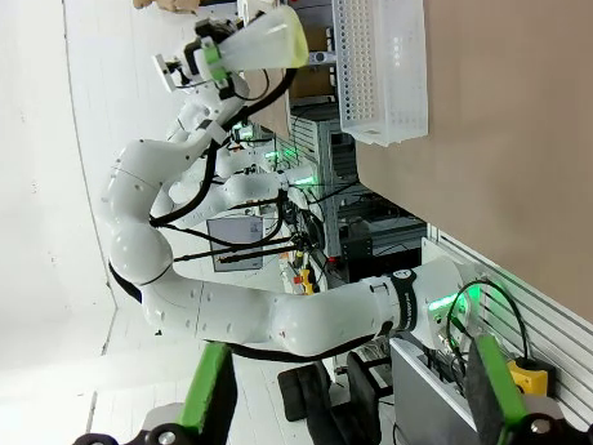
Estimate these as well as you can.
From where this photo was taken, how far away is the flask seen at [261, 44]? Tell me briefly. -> Roughly 2.2 ft from the viewpoint.
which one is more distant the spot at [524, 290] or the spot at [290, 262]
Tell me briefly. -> The spot at [290, 262] is the more distant one.
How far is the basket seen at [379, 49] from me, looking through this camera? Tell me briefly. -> The camera is 2.1 ft from the basket seen at [379, 49].
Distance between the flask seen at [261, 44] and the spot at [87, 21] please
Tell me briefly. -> approx 10.6 ft
